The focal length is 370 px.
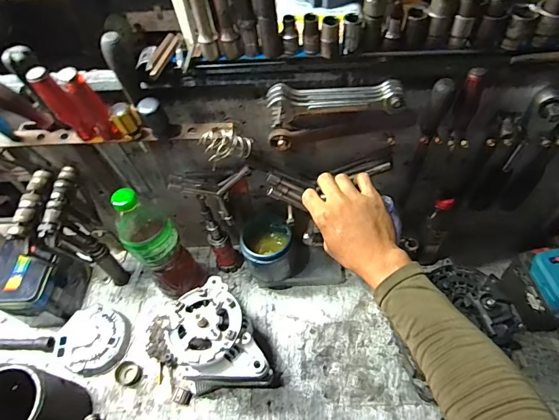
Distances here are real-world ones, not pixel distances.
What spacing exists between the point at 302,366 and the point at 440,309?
1.102 feet

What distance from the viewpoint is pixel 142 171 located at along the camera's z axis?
0.572 metres

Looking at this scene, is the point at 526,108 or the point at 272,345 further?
the point at 272,345

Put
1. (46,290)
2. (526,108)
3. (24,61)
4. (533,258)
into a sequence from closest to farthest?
(24,61)
(526,108)
(533,258)
(46,290)

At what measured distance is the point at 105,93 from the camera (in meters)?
0.462

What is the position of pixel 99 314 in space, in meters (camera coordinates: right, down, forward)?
(-0.319, 0.187, 0.688)

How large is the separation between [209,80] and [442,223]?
421 millimetres

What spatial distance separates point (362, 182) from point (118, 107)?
29.9cm

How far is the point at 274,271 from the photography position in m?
0.659

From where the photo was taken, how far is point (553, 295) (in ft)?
1.794

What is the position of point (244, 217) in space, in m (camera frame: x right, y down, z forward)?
(-0.059, 0.013, 0.658)

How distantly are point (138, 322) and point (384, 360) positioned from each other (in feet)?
1.475

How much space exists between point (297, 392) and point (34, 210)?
0.479 meters

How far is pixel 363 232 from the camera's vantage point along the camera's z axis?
0.427 metres

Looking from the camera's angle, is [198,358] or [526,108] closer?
[526,108]

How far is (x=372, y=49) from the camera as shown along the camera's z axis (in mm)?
406

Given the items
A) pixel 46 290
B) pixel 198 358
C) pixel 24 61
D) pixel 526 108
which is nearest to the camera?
pixel 24 61

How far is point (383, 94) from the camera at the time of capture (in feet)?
1.395

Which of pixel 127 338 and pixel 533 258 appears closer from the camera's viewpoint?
pixel 533 258

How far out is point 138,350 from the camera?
680 millimetres

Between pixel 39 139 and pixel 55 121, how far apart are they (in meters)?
0.031

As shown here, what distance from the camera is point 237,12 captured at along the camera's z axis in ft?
1.272

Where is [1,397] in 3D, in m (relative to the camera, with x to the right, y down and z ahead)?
(-0.406, 0.275, 0.573)
